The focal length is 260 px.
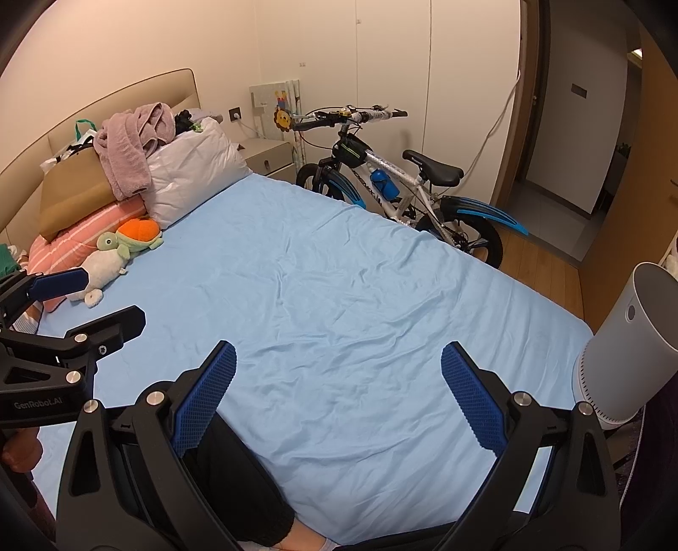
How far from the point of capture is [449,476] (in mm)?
300

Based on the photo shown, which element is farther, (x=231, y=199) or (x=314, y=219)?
(x=231, y=199)

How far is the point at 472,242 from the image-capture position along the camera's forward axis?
1.046 metres

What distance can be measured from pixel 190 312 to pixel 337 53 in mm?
1410

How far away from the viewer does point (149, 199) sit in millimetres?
741

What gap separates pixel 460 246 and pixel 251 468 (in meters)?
1.060

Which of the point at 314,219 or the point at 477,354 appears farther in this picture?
the point at 314,219

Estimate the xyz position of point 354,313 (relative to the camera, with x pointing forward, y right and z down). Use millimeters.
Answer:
(548, 34, 88)

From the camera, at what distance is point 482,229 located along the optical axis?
0.958 m

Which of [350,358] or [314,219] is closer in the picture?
[350,358]

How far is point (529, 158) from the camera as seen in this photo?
1.981m

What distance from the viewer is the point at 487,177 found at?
1021 mm

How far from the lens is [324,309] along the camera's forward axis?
55.9cm

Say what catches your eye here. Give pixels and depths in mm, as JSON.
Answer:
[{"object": "bicycle", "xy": [403, 186], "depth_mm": 1067}]

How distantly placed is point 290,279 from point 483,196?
1018 mm

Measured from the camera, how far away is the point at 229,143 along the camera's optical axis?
970 mm

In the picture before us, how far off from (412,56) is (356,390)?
4.302 feet

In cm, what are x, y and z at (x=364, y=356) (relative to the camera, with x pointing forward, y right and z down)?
(47.5, 5.0, 15.9)
